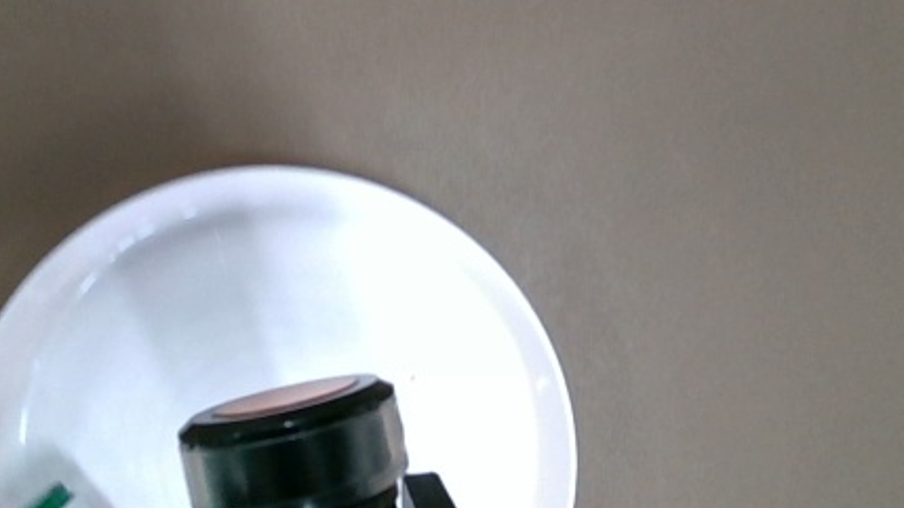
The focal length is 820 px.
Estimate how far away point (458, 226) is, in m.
0.259
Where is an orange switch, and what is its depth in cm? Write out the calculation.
Pixel: (298, 490)
Opposite edges: (185, 477), (401, 429)
Size in the image = sqrt((401 - 185)^2 + (477 - 429)^2) = 221 px
Physical size: about 3.3 cm
Distance from the camera = focal length * physical size / size in the image = 820 * 3.3 / 221 = 12.2 cm
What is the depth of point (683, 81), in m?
0.265
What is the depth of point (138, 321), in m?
0.243
